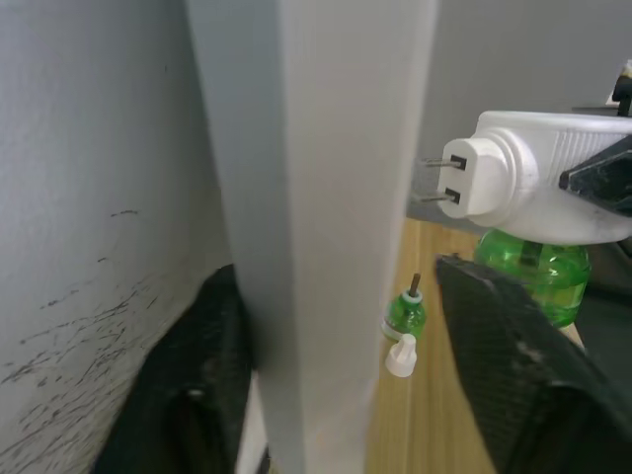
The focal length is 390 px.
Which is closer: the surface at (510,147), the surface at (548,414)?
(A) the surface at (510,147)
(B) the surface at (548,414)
B
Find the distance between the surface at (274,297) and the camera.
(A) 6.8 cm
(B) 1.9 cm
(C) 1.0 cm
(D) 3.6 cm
A
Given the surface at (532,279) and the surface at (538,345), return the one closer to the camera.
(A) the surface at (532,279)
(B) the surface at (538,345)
B
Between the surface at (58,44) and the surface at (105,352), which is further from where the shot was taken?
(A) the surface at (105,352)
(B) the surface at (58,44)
A
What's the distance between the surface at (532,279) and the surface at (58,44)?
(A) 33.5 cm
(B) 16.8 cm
B
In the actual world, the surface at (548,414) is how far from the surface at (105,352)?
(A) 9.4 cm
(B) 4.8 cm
A
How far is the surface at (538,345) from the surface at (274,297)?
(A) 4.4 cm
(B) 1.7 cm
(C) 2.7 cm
A
